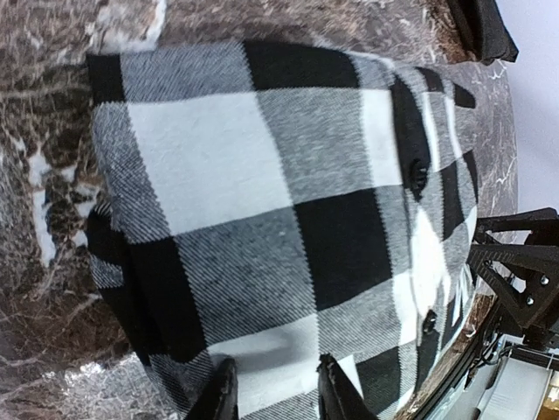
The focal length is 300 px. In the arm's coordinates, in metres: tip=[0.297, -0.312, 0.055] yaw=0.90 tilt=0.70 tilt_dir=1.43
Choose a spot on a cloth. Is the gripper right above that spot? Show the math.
Cloth: pixel (286, 222)
Going straight down, the gripper lands at: (279, 370)
Error right in the image: about 0.004 m
Error up in the image: about 0.050 m
Image right, in the arm's axes = (cos(yaw), sin(yaw)) = (cos(0.90), sin(0.90)) = (0.622, 0.783)
Image up, in the arm's axes = (-sin(yaw), cos(yaw)) = (-0.783, 0.622)
Move = error right * image right + error up * image up = 0.004 * (0.622, 0.783) + 0.050 * (-0.783, 0.622) = (-0.037, 0.034) m
Goal = tip + move = (0.297, -0.312) + (-0.037, 0.034) = (0.260, -0.278) m
Length of the move = sqrt((-0.037)^2 + 0.034^2) = 0.050 m
Lined up (within 0.02 m)? 0.050 >= 0.02, so no
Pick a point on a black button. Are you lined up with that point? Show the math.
Black button: pixel (430, 321)
Going straight down, the gripper lands at: (279, 370)
Error right in the image: about 0.081 m
Error up in the image: about -0.006 m, after correcting for the viewing angle (in raw pixels, the point is above the landing spot)
Image right, in the arm's axes = (cos(yaw), sin(yaw)) = (cos(0.90), sin(0.90)) = (0.622, 0.783)
Image up, in the arm's axes = (-sin(yaw), cos(yaw)) = (-0.783, 0.622)
Move = error right * image right + error up * image up = 0.081 * (0.622, 0.783) + (-0.006) * (-0.783, 0.622) = (0.055, 0.060) m
Goal = tip + move = (0.297, -0.312) + (0.055, 0.060) = (0.352, -0.252) m
Length of the move = sqrt(0.055^2 + 0.060^2) = 0.081 m
Lined up (within 0.02 m)? 0.081 >= 0.02, so no
